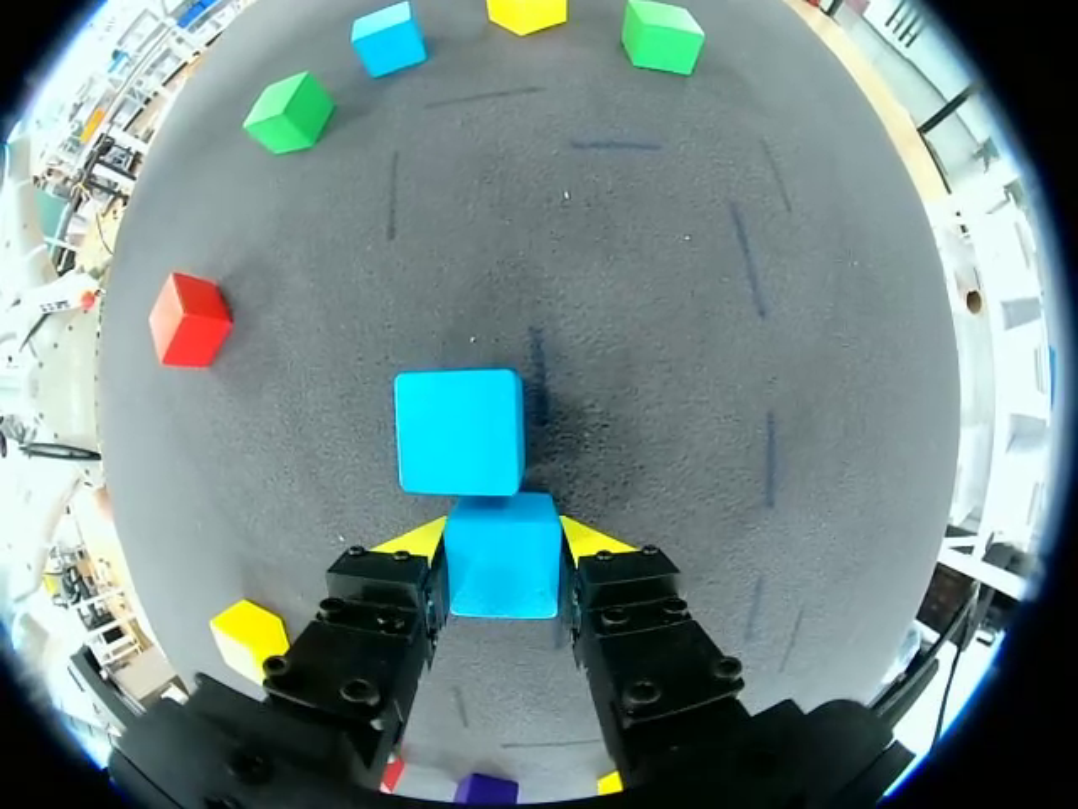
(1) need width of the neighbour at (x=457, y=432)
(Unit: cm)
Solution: 3.1 cm
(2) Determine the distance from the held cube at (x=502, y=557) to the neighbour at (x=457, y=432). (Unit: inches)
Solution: 1.3 in
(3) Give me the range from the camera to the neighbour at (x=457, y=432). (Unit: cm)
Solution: 8.3 cm
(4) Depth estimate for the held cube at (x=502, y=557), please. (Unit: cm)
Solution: 8.4 cm
